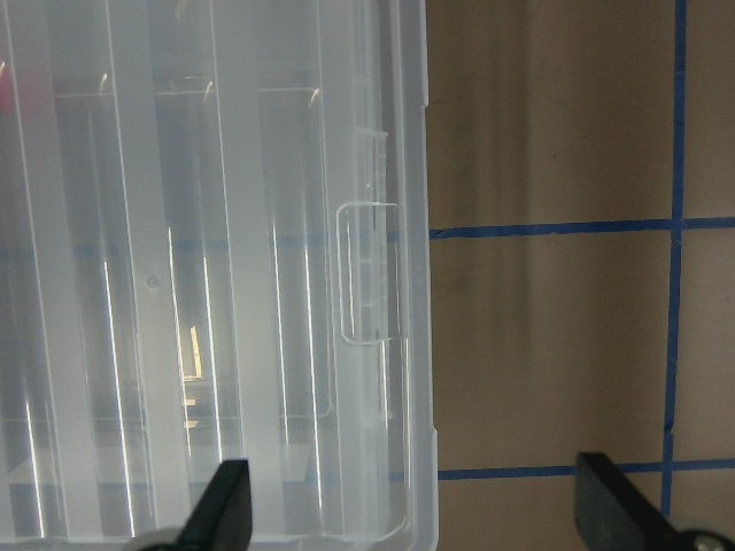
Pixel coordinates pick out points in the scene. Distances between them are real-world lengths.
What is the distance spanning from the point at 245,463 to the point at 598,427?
470 mm

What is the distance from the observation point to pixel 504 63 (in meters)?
0.48

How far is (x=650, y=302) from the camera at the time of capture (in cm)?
50.8

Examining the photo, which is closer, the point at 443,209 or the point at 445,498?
the point at 443,209

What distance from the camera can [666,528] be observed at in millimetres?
111

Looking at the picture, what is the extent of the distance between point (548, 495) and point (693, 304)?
23.5 centimetres

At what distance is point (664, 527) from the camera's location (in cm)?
11.1

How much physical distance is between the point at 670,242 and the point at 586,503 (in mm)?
436

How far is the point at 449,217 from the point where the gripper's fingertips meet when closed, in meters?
0.36

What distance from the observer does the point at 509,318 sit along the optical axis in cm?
51.1

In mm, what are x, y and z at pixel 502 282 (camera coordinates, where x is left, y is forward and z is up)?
(-122, 507, -11)

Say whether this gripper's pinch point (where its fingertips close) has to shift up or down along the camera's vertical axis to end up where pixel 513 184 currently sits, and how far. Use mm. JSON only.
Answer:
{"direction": "up", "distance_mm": 142}

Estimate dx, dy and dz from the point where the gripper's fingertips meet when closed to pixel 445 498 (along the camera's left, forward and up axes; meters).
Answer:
(-0.060, 0.375, -0.169)

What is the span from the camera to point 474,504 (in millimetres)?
535

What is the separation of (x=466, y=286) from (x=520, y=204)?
0.09m

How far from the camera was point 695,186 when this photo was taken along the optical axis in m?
0.49

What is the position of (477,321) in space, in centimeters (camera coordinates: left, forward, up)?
(-9.9, 51.2, -4.8)

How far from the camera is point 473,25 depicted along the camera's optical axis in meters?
0.48

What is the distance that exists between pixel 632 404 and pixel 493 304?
171 mm

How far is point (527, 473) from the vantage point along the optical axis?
53.1cm

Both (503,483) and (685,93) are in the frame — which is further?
(503,483)

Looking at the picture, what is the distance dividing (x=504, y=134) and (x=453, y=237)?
0.344 feet

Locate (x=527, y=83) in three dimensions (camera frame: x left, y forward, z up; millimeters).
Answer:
(-140, 484, 172)
